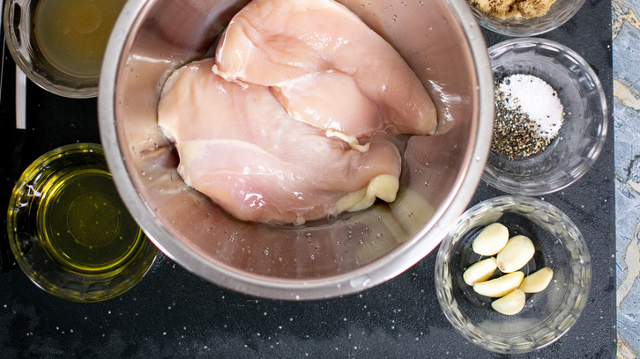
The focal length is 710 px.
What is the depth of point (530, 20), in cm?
43.5
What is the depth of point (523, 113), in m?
0.452
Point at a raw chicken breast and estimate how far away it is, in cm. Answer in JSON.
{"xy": [266, 152], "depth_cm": 38.2}
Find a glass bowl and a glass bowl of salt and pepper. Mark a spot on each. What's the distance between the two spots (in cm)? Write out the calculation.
Glass bowl: at (539, 304), depth ≈ 45.5 cm
Glass bowl of salt and pepper: at (543, 117), depth ≈ 45.3 cm
Gap across the image ≈ 12.0 cm
Depth gap = 45.5 - 45.3 = 0.2 cm
Total distance = √(gap across the image² + depth gap²) = √(12.0² + 0.2²) = 12.0 cm
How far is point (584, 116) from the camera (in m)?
0.457
